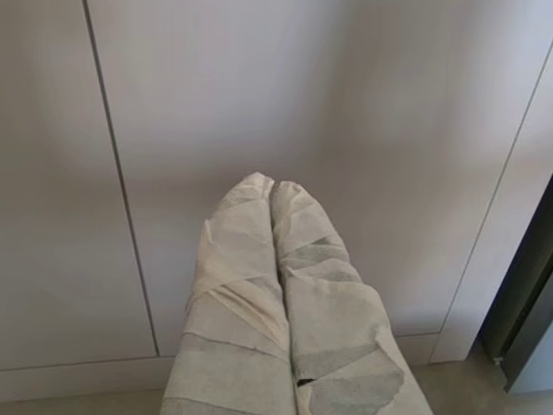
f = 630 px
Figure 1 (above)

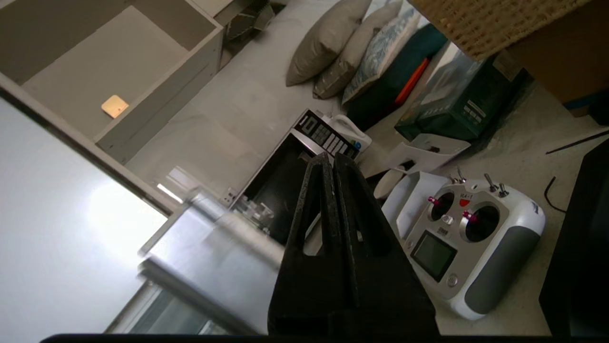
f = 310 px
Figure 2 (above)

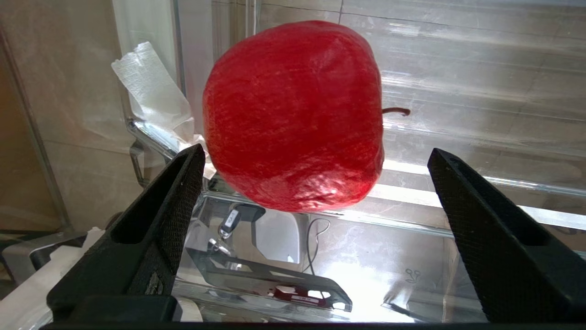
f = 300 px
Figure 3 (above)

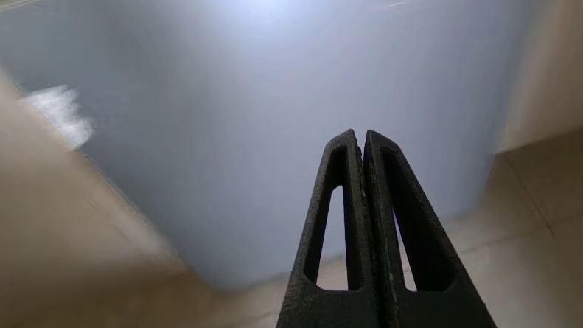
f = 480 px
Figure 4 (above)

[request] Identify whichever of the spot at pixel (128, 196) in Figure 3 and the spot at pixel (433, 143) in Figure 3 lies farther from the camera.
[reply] The spot at pixel (128, 196) in Figure 3 is the more distant one.
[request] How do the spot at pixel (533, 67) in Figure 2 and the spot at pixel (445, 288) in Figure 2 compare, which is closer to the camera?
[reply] The spot at pixel (445, 288) in Figure 2, it seems.
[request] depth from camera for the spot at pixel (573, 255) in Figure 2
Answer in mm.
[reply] The camera is 288 mm from the spot at pixel (573, 255) in Figure 2.
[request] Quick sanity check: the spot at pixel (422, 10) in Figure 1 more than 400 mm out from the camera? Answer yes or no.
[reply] Yes
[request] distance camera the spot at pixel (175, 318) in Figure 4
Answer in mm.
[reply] Around 1040 mm.
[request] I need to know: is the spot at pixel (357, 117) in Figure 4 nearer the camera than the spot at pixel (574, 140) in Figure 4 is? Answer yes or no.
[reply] Yes
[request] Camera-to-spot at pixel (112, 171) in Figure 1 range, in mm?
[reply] 683 mm from the camera.
